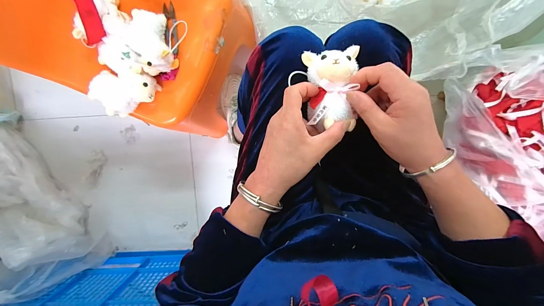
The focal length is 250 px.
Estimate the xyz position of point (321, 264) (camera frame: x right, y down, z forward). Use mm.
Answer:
(61, 137, 305)

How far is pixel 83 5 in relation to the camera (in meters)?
0.452

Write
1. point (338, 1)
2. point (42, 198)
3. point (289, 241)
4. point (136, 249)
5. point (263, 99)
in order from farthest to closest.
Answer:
1. point (136, 249)
2. point (42, 198)
3. point (338, 1)
4. point (263, 99)
5. point (289, 241)

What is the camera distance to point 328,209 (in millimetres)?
366

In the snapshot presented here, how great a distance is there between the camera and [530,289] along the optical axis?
0.261 m

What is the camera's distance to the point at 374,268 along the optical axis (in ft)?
0.921

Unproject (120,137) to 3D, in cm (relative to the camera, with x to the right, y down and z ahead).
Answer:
(-51.1, -5.2, 83.8)

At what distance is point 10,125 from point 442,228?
3.879ft

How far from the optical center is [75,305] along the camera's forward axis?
655 mm

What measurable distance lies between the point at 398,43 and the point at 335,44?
0.087m

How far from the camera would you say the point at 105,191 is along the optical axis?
87.5 cm

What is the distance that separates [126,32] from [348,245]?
1.715 ft

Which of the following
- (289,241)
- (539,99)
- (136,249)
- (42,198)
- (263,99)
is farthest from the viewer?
(136,249)

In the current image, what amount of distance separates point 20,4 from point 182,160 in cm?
52.6

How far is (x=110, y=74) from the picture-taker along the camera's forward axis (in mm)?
470

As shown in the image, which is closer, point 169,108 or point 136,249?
point 169,108

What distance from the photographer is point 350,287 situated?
244 millimetres

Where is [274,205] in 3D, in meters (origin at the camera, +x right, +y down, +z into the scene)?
(0.003, 0.066, 0.314)

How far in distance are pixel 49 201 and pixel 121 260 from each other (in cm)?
29.6

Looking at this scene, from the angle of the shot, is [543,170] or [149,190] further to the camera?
[149,190]

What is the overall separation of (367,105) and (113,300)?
2.569 feet

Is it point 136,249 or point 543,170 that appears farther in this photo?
point 136,249

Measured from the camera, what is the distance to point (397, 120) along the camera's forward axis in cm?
27.6
